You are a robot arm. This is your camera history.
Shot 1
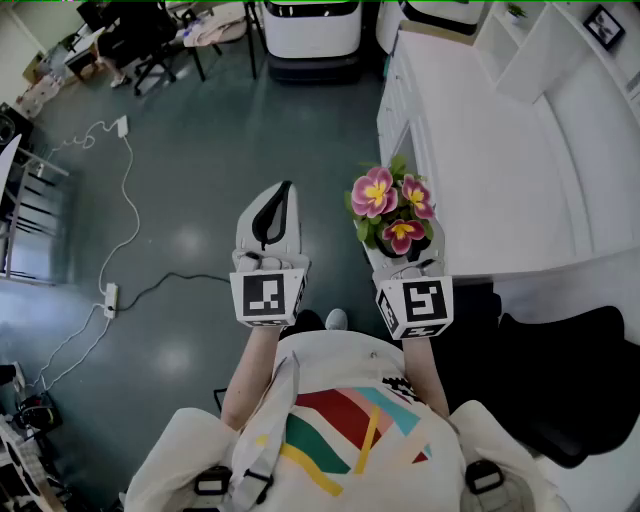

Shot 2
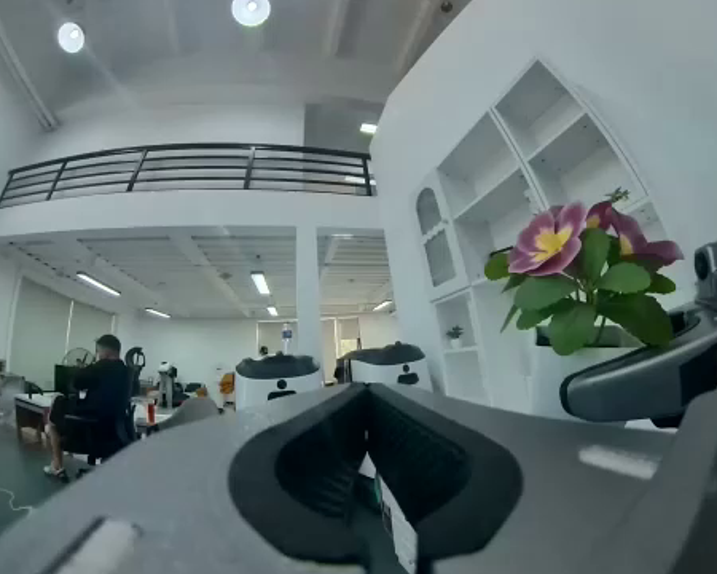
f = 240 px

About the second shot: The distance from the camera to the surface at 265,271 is 3.73 m.
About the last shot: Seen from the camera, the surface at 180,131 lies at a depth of 2.54 m.
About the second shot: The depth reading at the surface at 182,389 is 5.11 m.
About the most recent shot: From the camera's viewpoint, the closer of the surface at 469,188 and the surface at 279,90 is the surface at 469,188.
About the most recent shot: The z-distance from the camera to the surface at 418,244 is 1.27 m.
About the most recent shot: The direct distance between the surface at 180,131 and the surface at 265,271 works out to 2.49 m.
